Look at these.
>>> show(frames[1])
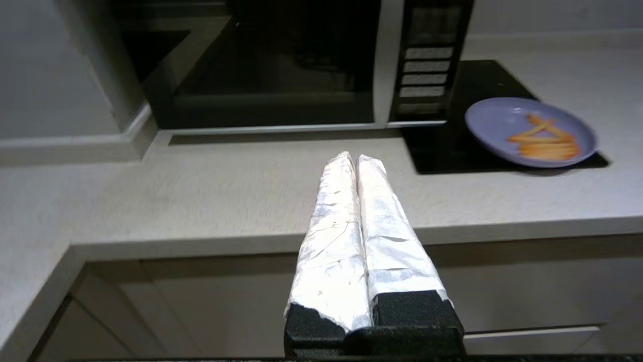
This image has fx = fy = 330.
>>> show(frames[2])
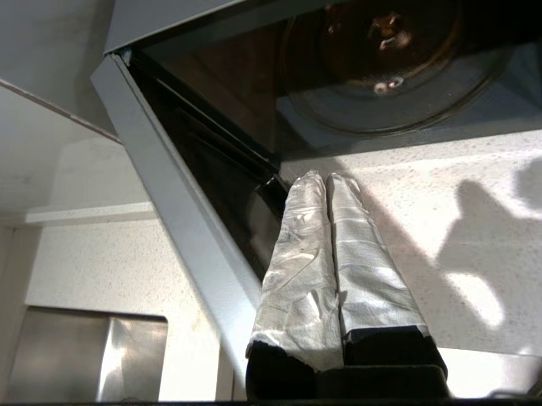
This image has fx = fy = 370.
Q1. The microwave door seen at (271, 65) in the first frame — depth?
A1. about 18.9 inches

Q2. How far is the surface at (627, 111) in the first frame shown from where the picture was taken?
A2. about 24.7 inches

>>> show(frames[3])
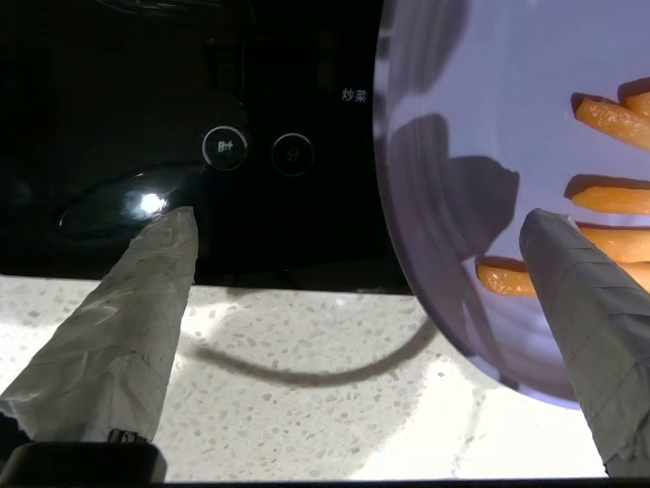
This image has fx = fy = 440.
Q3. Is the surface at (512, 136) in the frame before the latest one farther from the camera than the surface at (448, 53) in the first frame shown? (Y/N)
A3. N

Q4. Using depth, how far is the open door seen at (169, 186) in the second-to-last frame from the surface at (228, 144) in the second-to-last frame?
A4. about 7.6 inches

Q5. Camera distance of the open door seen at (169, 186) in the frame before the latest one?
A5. about 9.3 inches

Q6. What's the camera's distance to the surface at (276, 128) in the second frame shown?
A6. about 20.0 inches

